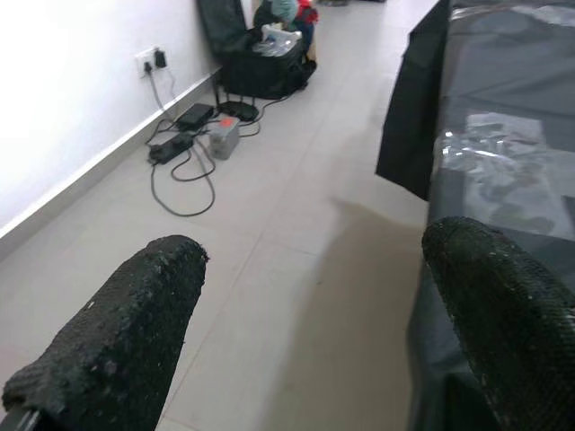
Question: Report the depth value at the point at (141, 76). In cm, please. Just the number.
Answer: 143.3

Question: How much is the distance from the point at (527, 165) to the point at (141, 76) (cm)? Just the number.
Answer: 145.1

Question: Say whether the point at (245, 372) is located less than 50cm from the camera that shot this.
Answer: no

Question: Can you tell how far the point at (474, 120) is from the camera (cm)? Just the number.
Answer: 36.7

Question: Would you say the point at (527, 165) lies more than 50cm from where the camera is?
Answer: no

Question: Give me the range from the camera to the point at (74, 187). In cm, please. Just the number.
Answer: 124.0

